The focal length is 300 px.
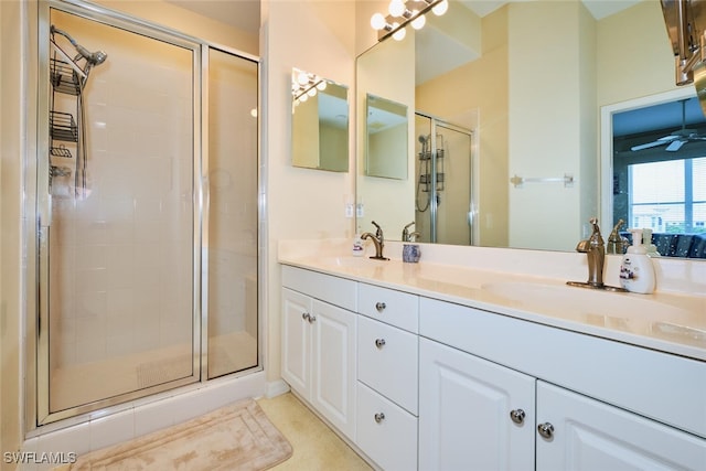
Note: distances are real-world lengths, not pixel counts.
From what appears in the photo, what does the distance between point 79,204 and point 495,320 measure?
8.17 feet

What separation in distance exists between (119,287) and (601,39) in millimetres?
3005

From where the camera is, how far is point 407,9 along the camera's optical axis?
1829mm

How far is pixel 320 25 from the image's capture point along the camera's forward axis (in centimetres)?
201

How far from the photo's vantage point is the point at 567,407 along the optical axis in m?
0.67

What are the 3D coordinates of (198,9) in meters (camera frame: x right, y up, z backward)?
(-1.16, 1.69, -2.25)

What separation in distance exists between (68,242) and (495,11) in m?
2.84

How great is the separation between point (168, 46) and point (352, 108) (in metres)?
1.37

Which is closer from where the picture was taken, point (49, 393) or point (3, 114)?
point (3, 114)

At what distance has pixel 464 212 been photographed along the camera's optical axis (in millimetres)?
1603

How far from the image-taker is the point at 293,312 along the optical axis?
5.52 feet

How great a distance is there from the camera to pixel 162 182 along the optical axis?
222 centimetres

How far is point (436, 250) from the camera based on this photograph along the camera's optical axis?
1.69m

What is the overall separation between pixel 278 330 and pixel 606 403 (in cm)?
157

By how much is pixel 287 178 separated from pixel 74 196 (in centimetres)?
137

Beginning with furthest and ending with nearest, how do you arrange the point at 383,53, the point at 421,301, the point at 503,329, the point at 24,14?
the point at 383,53
the point at 24,14
the point at 421,301
the point at 503,329

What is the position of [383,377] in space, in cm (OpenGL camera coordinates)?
(11, -53, -112)

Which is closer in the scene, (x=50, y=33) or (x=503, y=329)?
(x=503, y=329)

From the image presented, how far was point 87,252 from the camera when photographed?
2.03 meters

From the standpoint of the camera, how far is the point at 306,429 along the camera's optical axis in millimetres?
1513

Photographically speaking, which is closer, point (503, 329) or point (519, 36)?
point (503, 329)

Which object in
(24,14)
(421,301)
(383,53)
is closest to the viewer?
(421,301)

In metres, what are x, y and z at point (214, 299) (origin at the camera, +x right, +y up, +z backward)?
(-0.93, -0.43, -2.03)
